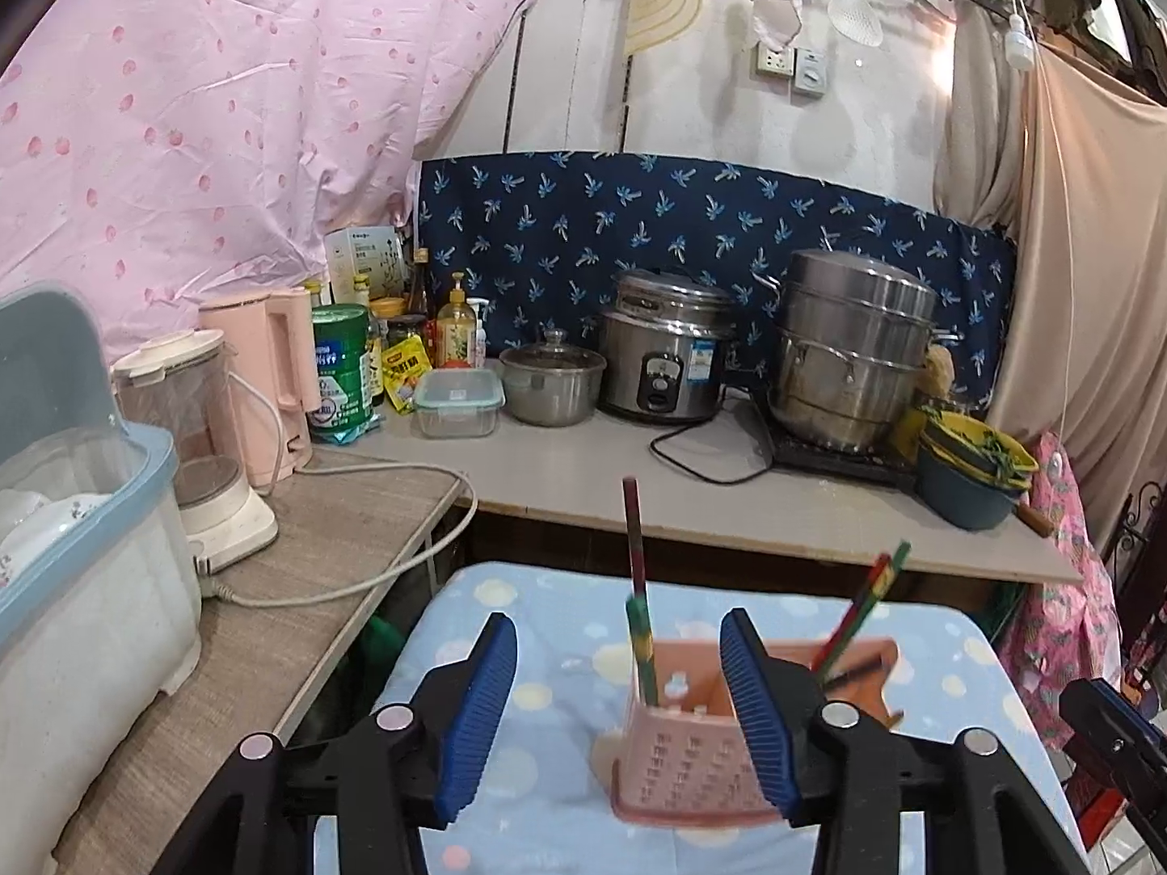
- If the robot picked up the rice cooker and set it down at the pink perforated holder at (684, 770), would the object move farther from the camera or closer to the camera?
(A) farther
(B) closer
- (B)
- Picture the camera frozen in place: which way must the steel steamer pot at (854, 317) move to reach the horizontal centre of the image?
(A) right
(B) left
- (B)
- When the steel steamer pot at (854, 317) is moved to the rice cooker, does it go right or left in the photo?
(A) right
(B) left
- (B)
- I need the image direction: is the pink perforated holder at (684, 770) up or down from the steel steamer pot at (854, 317) in this shot?
(A) down
(B) up
- (A)
- Is a finger opening of 36 cm wide enough for the rice cooker?
(A) Yes
(B) No
- (A)
- Relative to the pink perforated holder at (684, 770), is the steel steamer pot at (854, 317) closer to or farther from the camera?
(A) farther
(B) closer
- (A)
